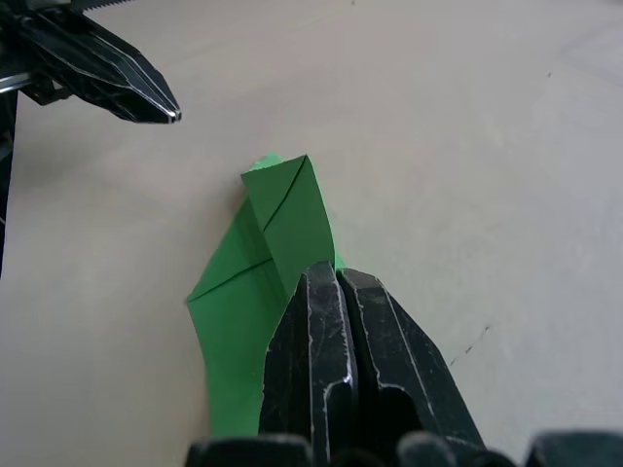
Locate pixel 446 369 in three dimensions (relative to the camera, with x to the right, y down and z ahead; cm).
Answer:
(2.2, 2.3, 6.3)

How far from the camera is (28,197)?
257mm

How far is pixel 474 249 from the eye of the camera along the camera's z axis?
15.4 centimetres

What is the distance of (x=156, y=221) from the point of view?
21.4 centimetres

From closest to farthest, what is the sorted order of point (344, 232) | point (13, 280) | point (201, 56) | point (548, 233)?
point (548, 233), point (344, 232), point (13, 280), point (201, 56)

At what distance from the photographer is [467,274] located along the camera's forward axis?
0.488ft

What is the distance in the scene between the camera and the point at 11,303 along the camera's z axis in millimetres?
203

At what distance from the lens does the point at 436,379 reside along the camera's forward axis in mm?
60

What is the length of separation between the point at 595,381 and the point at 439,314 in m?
0.050

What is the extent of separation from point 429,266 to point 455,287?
0.013m

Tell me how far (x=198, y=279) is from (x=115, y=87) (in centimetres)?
9.1

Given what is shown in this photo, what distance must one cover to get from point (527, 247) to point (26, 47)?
224 millimetres

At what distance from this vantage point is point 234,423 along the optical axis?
14.0 centimetres

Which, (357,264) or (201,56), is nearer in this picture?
(357,264)

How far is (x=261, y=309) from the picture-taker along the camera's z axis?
163mm

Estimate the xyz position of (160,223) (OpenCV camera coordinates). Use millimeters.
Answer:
(-85, -5, 212)

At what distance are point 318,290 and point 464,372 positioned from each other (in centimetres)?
8.3

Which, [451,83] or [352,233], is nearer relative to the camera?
[352,233]

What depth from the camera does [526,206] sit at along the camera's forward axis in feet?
0.523

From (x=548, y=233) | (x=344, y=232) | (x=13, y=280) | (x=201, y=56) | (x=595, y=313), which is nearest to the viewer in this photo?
(x=595, y=313)

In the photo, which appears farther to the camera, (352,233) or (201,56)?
(201,56)

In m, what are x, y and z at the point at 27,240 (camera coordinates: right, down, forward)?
(-0.174, 0.006, 0.230)

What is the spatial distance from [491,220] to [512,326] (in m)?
0.047
